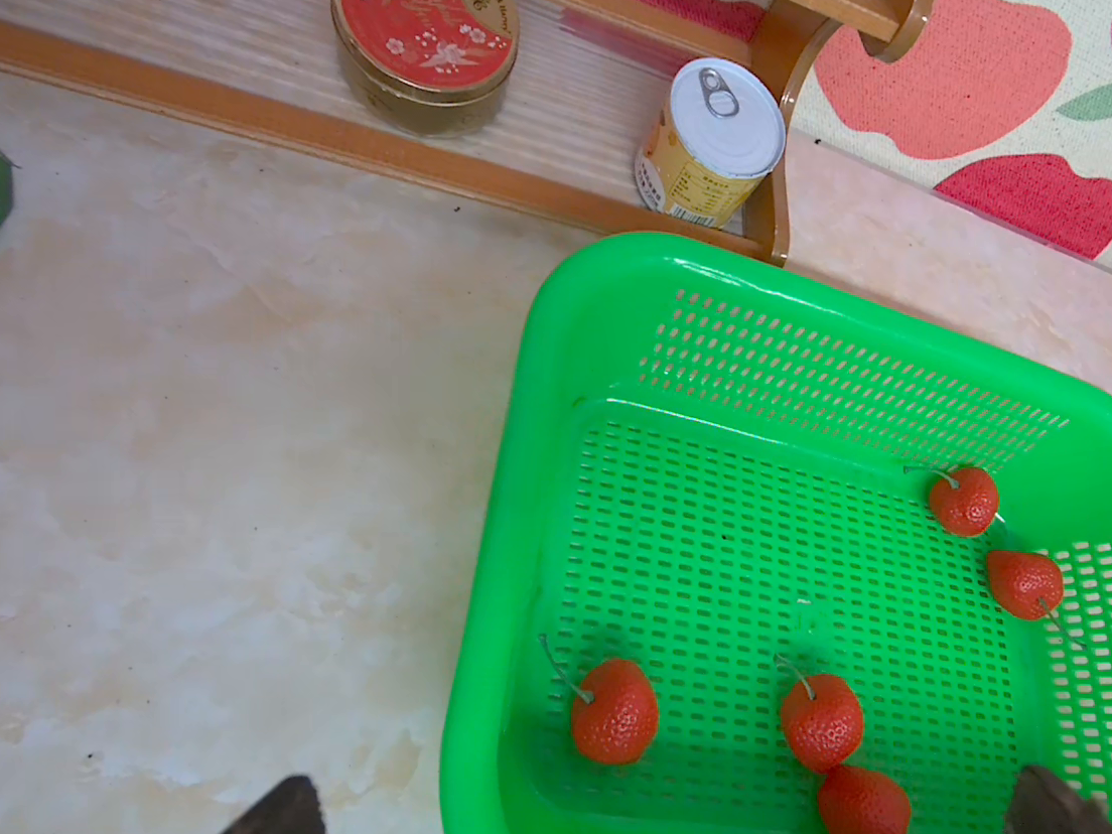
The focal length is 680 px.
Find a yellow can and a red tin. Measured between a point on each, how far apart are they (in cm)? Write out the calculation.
Yellow can: pixel (711, 141), depth ≈ 38.4 cm
Red tin: pixel (423, 26), depth ≈ 36.4 cm
Difference across the image ≈ 16.4 cm
Depth difference = 38.4 - 36.4 = 2.0 cm
Total distance = √(difference across the image² + depth difference²) = √(16.4² + 2.0²) = 16.5 cm
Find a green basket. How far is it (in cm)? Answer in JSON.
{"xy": [497, 623], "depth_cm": 22.1}
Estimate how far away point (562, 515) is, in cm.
34.0
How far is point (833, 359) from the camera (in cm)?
34.6
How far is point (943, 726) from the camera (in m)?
0.370
